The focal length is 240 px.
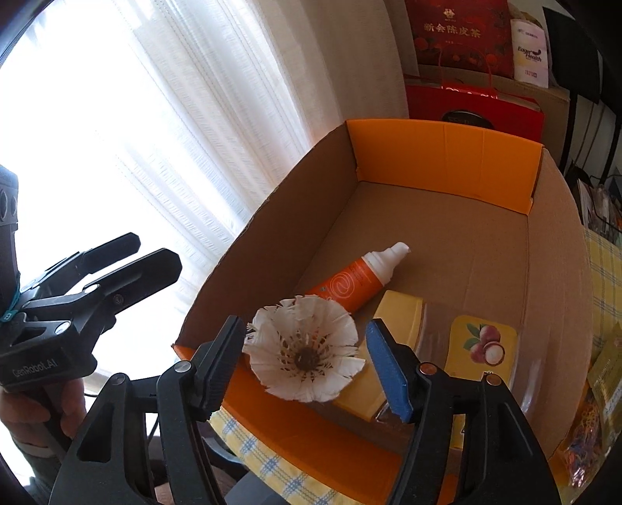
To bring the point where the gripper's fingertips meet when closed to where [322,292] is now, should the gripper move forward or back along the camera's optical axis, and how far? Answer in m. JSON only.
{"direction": "forward", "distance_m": 0.084}

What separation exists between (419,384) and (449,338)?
0.066 meters

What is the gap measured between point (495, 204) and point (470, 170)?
5.3 centimetres

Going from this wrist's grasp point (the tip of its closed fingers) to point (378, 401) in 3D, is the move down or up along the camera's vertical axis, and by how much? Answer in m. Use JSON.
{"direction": "down", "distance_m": 0.044}

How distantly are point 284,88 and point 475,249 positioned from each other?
256 millimetres

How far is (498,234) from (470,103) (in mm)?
299

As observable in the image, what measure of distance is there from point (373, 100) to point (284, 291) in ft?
1.061

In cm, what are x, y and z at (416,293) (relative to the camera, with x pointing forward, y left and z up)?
(20.0, -10.1, -3.3)

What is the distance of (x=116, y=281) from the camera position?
0.081m

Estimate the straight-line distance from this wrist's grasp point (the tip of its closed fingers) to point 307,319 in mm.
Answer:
19

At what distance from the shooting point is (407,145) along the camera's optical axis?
22.8cm

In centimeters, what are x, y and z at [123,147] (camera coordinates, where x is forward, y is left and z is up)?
(19.5, 20.9, 12.8)

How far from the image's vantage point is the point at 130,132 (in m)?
0.189

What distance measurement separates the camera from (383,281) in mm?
197

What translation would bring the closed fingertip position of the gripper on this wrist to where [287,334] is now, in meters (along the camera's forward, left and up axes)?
(0.016, 0.012, -0.012)

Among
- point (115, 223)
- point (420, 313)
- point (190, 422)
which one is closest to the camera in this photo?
point (190, 422)

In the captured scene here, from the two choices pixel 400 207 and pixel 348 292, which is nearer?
pixel 348 292

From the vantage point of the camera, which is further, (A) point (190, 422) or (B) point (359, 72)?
(B) point (359, 72)

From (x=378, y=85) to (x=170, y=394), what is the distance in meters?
0.420

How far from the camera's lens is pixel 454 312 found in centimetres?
12.6

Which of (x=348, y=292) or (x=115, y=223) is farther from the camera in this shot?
(x=115, y=223)

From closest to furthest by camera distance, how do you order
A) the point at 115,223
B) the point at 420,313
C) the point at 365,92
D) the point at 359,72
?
the point at 420,313 < the point at 115,223 < the point at 359,72 < the point at 365,92

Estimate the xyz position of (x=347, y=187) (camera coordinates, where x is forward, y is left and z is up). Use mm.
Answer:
(293, -54, 89)

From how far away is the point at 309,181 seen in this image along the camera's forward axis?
0.239 metres

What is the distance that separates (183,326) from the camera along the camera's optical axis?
15.9 centimetres

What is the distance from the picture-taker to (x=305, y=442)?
0.104 meters

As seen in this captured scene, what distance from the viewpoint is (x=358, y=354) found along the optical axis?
134 mm
